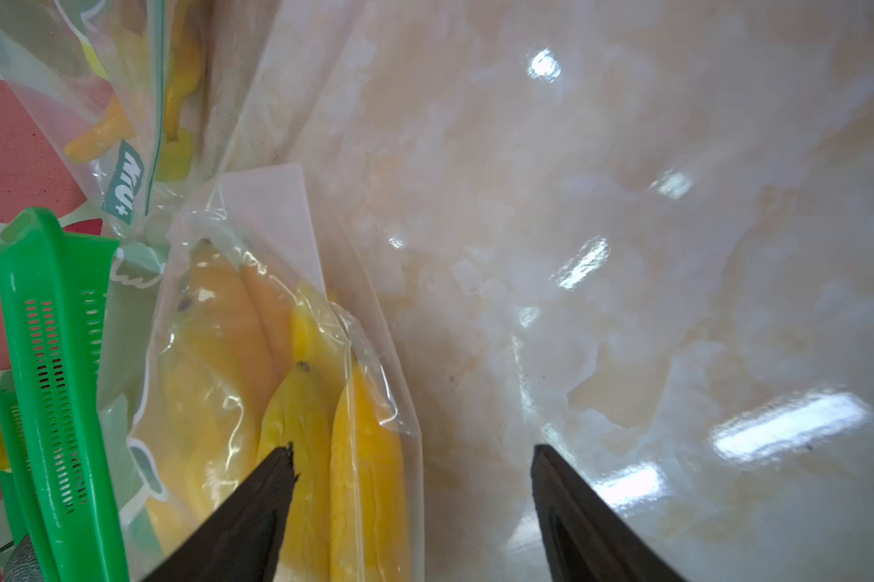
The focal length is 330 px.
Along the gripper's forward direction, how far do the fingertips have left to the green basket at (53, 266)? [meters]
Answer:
about 0.151m
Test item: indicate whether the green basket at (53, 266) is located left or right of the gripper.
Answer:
left
